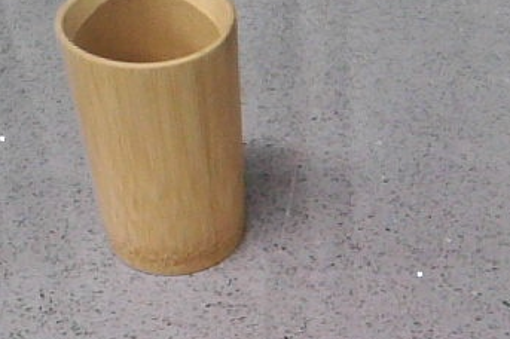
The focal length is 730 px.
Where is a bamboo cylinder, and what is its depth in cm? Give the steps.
Position in the image: (149, 39)
Endpoints: (84, 141), (240, 103)
Size in pixels = sqrt((240 - 84)**2 + (141 - 103)**2) = 161 px
True size ~ 7.4 cm
Distance from the camera = focal length * true size / size in pixels = 730 * 7.4 / 161 = 33.6 cm
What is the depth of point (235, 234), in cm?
40.0
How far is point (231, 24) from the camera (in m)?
0.321
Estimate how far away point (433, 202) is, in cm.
43.6
